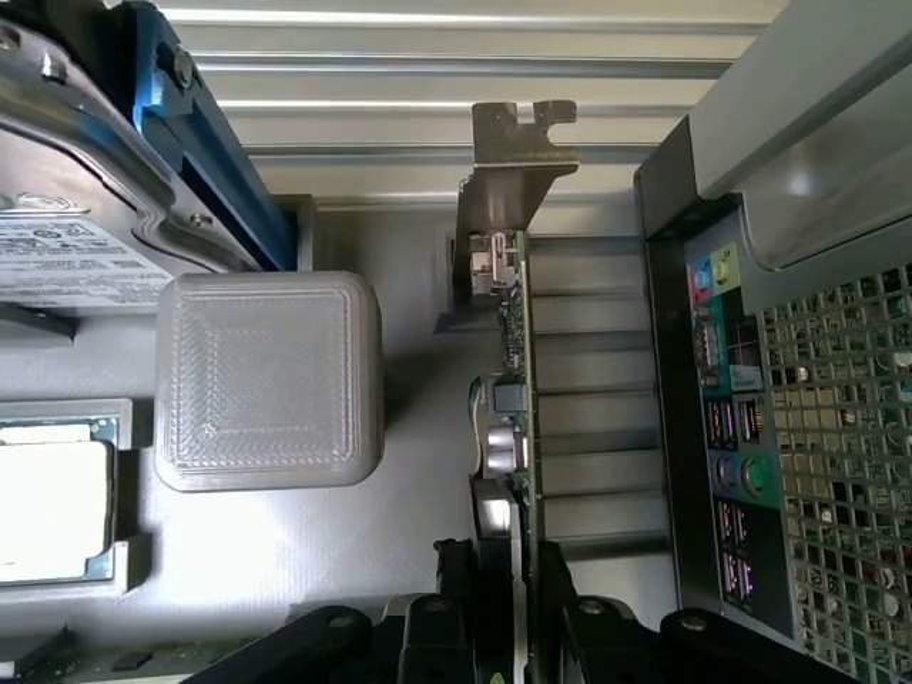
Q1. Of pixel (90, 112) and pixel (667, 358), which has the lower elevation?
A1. pixel (667, 358)

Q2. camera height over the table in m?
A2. 0.217

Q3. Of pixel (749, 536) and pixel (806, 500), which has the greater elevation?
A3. pixel (806, 500)

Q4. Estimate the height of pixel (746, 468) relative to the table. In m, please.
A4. 0.040

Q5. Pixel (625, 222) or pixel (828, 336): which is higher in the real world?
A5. pixel (828, 336)

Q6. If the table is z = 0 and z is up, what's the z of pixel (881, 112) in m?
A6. 0.113

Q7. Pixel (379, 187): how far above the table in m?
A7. 0.000

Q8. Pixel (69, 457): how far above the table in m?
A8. 0.015

